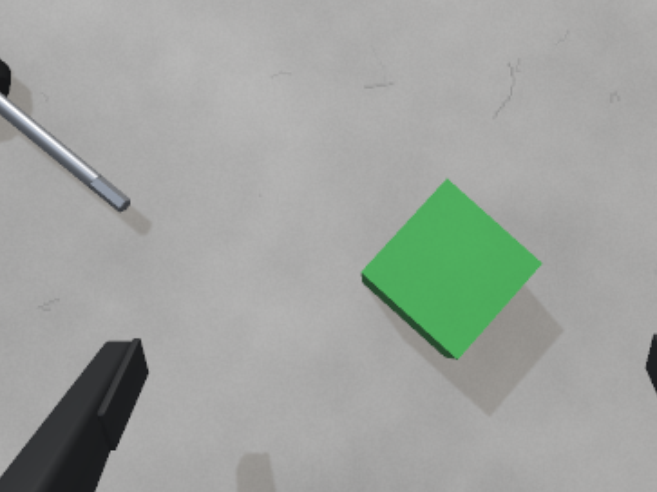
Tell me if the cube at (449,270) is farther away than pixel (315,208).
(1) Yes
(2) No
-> 2
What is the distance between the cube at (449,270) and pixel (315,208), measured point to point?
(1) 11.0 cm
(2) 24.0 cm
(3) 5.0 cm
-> 3
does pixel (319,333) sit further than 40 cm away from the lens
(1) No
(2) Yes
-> 1
